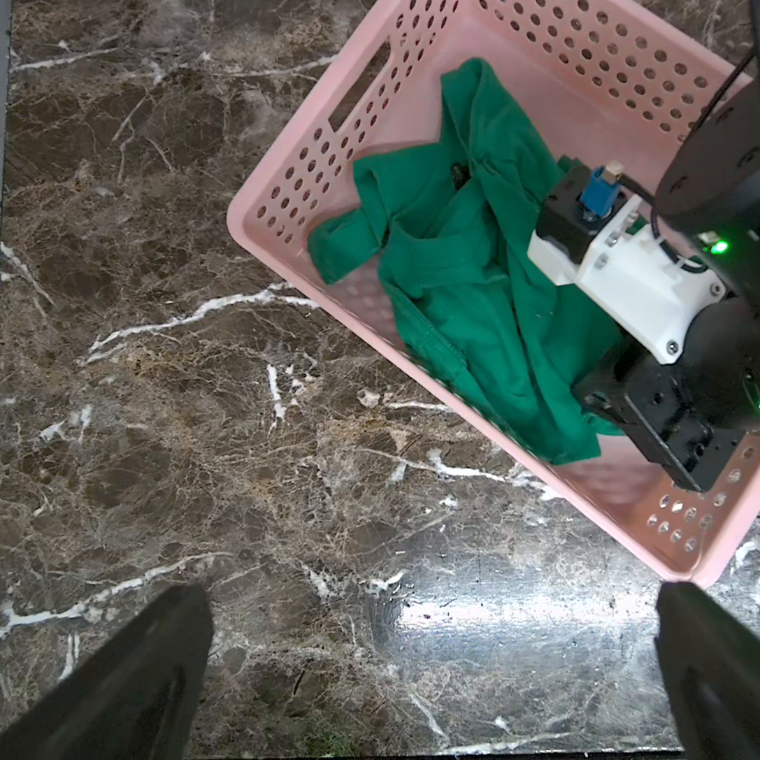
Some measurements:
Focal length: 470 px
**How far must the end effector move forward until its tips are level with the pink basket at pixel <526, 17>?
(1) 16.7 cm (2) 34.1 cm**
2

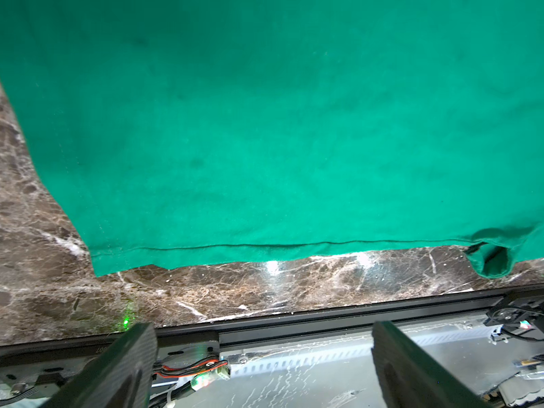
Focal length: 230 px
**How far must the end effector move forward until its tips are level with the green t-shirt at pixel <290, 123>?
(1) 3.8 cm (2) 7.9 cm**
2

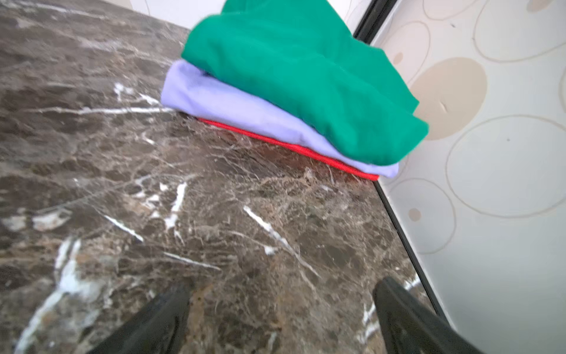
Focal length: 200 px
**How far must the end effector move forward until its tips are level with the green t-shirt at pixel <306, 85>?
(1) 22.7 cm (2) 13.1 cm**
2

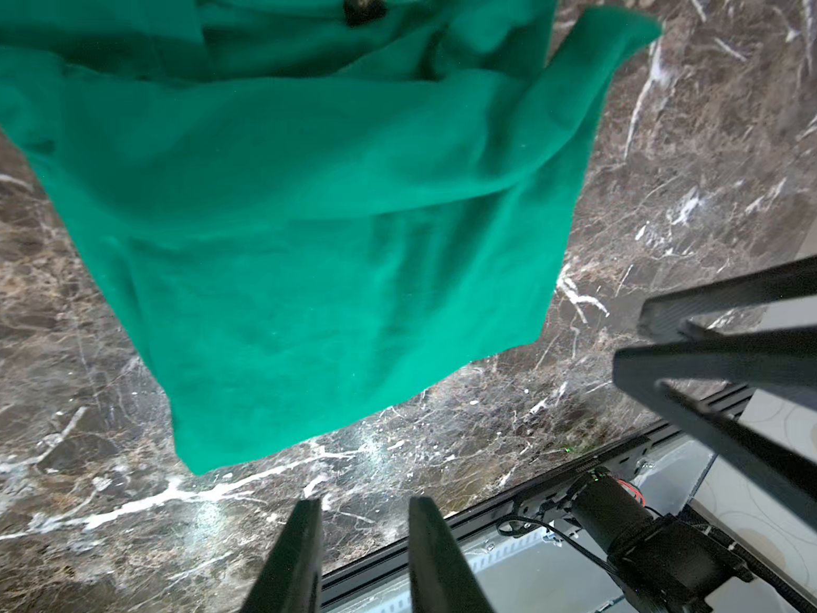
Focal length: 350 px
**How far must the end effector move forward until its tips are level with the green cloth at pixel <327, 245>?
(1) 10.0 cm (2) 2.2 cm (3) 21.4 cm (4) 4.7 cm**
1

